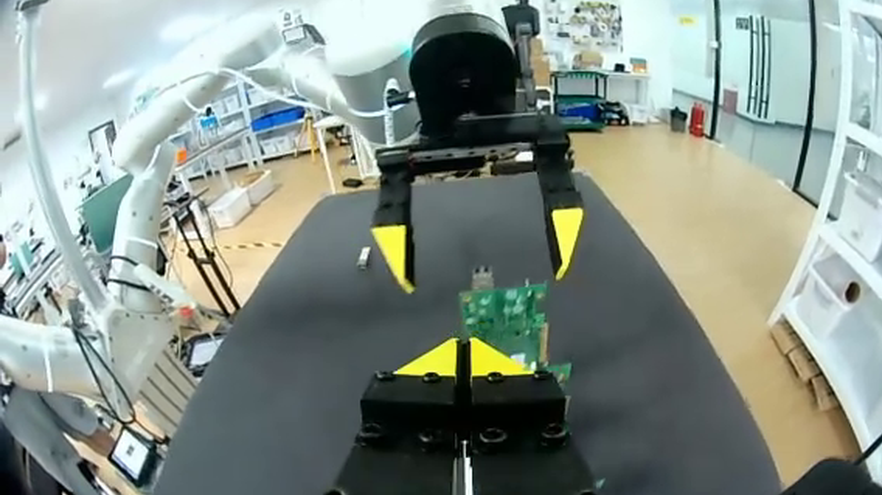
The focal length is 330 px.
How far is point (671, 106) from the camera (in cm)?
411.0
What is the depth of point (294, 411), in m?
0.28
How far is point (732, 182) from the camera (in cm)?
229.2
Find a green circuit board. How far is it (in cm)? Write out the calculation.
Pixel: (505, 318)
Edges: (464, 329), (546, 326)
Apparent span = √((546 - 464)² + (329 - 326)²) = 82 px
True span ≈ 6.7 cm
Depth = focal length · true span / apparent span = 330 · 6.7 / 82 = 27.0 cm
